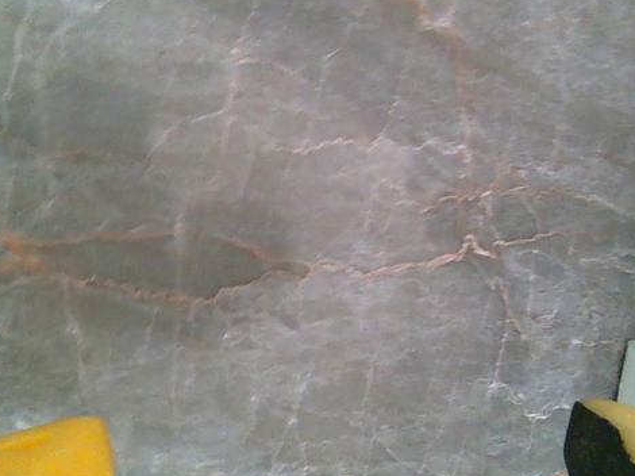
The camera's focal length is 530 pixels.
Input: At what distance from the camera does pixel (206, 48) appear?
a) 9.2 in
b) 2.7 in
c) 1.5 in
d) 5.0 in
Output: d
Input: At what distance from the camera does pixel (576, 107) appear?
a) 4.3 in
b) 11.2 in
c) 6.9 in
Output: c
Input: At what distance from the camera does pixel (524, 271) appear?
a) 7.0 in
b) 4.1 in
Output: a
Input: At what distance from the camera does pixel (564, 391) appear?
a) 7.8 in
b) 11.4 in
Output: a
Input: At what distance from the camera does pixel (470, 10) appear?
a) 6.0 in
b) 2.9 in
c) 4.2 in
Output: a
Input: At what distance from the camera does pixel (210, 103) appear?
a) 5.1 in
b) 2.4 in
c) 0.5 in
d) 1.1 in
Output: a
